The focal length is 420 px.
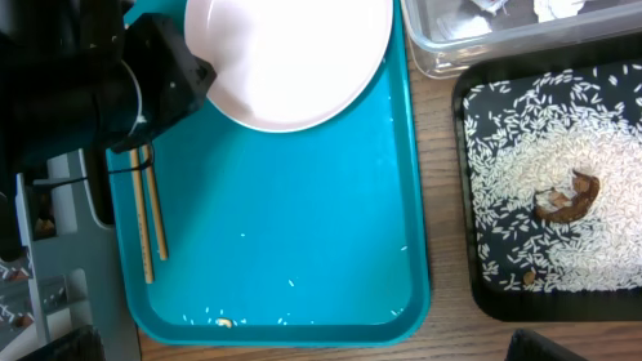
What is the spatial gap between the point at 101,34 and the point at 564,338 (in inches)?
15.18

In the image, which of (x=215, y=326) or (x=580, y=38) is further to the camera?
(x=215, y=326)

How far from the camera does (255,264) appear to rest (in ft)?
1.287

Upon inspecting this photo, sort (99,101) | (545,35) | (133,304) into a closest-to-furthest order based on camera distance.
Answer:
(99,101) < (545,35) < (133,304)

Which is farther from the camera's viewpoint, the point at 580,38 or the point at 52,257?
the point at 52,257

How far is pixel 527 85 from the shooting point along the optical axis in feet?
1.061

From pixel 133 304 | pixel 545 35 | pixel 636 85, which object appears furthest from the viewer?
pixel 133 304

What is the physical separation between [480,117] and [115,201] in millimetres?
353

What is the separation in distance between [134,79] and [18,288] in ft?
1.183

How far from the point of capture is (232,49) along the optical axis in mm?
385

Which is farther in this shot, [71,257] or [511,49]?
[71,257]

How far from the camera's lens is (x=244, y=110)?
15.01 inches

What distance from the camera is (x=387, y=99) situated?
352 millimetres

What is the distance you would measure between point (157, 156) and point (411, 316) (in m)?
0.284

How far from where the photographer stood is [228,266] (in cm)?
40.0

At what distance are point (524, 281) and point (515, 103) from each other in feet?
0.454

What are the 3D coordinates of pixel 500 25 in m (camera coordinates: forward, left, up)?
(0.322, -0.134, 0.116)

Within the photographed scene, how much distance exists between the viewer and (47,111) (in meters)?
0.210

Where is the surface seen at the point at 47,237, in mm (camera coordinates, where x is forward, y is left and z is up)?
(359, 245, -51)

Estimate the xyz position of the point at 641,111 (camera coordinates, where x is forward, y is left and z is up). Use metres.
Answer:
(0.304, -0.225, 0.048)

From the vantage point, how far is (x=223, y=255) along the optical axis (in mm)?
401

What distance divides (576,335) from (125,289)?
412 millimetres

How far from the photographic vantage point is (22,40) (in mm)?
187
